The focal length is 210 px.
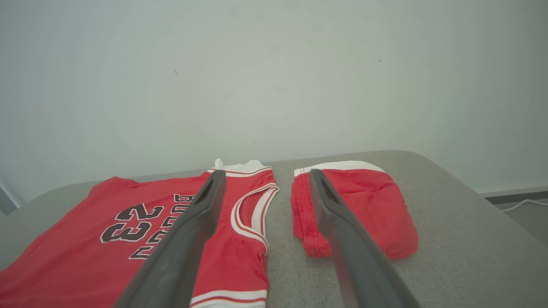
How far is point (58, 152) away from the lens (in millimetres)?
711

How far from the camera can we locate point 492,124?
2.026 feet

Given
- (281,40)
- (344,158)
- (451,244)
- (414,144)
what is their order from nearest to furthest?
(451,244) < (344,158) < (281,40) < (414,144)

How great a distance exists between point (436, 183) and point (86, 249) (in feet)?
1.986

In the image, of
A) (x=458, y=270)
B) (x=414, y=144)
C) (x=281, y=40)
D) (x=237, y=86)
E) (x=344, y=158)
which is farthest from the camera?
(x=414, y=144)

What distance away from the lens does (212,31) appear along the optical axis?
0.541 meters

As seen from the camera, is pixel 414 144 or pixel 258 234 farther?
pixel 414 144

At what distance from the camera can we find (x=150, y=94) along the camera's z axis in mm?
615

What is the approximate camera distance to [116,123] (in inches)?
25.82

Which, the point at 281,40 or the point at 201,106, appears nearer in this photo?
the point at 281,40

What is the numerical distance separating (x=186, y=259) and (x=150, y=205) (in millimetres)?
388

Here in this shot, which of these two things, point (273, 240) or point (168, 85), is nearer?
point (273, 240)

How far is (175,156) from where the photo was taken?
0.695 meters

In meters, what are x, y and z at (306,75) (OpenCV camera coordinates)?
(0.092, -0.212, 0.578)

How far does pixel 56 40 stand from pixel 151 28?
29.6 centimetres

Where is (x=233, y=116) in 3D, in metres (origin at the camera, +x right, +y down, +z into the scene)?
(-0.119, -0.107, 0.633)

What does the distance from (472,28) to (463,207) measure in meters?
0.503

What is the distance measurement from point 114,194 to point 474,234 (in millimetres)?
647

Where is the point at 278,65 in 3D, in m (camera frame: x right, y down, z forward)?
(0.012, -0.237, 0.571)

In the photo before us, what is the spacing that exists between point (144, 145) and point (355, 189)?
670 mm

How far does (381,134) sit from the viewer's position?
2.097 ft

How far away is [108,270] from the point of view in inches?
10.71

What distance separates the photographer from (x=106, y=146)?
0.692 meters
